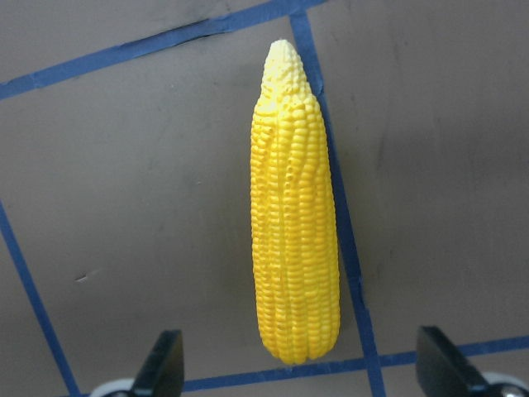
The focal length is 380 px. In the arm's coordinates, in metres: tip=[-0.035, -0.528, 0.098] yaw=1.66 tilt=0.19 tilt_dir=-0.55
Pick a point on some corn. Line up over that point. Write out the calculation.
Corn: pixel (294, 246)
Spot straight below the gripper: (299, 279)
Offset right in the picture ≈ -0.002 m
Offset up in the picture ≈ 0.019 m
Picture right, in the arm's axes = (cos(yaw), sin(yaw)) = (cos(1.66), sin(1.66)) = (-0.089, 0.996)
Picture up, in the arm's axes = (-sin(yaw), cos(yaw)) = (-0.996, -0.089)
Move = offset right · picture right + offset up · picture up = -0.002 · (-0.089, 0.996) + 0.019 · (-0.996, -0.089) = (-0.019, -0.004) m
Goal = tip + move = (-0.035, -0.528) + (-0.019, -0.004) = (-0.054, -0.532) m
Distance to move = √((-0.019)² + (-0.004)²) = 0.019 m
Already lined up (within 0.02 m)? 0.019 < 0.02, so yes
